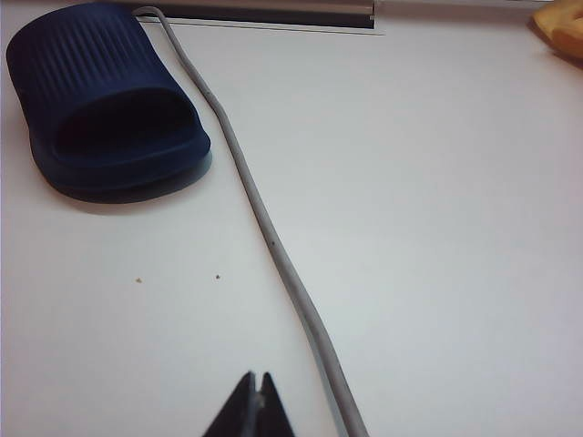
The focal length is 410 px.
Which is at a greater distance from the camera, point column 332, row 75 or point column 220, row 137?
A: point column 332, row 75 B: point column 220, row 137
A
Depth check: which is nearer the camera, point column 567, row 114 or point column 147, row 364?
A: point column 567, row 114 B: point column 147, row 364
B
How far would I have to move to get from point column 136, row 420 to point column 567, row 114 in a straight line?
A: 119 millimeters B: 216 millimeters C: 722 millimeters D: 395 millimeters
D
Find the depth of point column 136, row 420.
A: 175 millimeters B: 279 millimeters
A
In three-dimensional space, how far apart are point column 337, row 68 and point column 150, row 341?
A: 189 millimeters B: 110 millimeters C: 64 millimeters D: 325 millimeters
D
